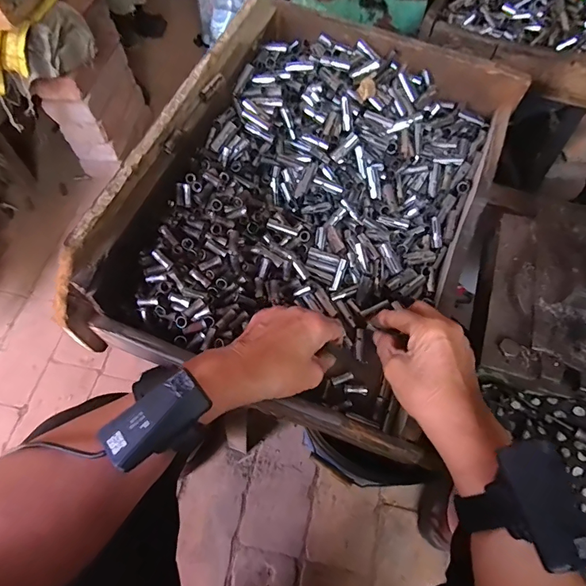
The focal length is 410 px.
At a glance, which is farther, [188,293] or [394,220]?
[394,220]

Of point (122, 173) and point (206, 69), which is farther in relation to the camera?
point (206, 69)

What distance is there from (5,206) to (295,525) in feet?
3.368

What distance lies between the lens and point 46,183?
1.118m

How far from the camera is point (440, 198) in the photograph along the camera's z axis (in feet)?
1.696

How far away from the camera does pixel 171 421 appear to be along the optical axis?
0.252m

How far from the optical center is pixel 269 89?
0.502 metres

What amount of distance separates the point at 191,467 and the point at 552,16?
90.2cm

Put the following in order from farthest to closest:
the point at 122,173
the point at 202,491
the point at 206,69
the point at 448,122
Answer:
the point at 202,491, the point at 448,122, the point at 206,69, the point at 122,173

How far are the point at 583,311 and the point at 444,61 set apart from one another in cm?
35.2

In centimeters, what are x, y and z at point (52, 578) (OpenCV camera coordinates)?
(-15.6, 18.4, 24.6)

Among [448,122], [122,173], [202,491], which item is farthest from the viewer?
[202,491]

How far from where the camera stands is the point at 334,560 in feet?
2.185

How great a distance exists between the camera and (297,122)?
1.678 ft

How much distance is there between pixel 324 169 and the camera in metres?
0.522

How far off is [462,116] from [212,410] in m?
0.504

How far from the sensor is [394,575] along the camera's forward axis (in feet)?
2.167

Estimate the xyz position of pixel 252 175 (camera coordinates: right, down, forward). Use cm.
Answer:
(-5.0, -14.2, 50.2)

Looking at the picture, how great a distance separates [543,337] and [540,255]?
0.098 metres

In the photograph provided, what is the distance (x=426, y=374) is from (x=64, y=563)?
0.290 metres

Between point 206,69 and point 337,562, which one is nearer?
point 206,69

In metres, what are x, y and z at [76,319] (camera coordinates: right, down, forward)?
(-0.211, 0.026, 0.387)

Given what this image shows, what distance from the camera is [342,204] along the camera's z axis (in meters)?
0.521
